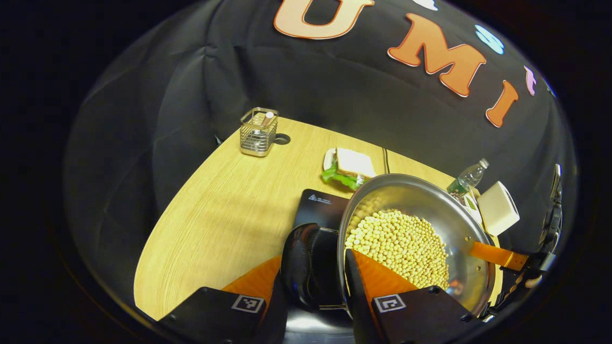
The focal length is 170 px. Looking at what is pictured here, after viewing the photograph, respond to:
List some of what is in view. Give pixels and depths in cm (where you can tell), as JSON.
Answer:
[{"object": "plate", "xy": [328, 159], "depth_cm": 45.3}, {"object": "black side handle", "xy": [305, 265]}, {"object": "steel pot", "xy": [447, 222], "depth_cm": 20.8}, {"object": "wire basket", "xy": [258, 131]}, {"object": "black induction cooktop", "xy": [321, 203], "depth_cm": 28.7}]

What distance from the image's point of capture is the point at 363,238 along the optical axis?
18.3cm

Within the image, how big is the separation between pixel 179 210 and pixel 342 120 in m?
0.631

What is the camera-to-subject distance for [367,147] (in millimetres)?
589

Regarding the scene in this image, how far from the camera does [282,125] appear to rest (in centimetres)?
57.5

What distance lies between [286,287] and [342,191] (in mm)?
319

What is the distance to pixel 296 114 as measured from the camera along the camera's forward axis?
0.679 m

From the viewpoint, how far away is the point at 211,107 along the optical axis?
0.654 meters

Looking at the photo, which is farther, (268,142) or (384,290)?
(268,142)

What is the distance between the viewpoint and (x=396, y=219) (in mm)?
218

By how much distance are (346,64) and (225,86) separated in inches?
19.91

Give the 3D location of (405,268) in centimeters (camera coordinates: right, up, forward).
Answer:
(12.4, -13.8, 15.6)

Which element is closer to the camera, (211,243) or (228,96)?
(211,243)

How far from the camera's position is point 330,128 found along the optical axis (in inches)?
26.87

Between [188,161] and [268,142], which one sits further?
[188,161]

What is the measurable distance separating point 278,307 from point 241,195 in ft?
0.935

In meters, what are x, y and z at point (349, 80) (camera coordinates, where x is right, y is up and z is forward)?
(0.149, 0.380, 0.528)

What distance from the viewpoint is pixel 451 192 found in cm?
38.1
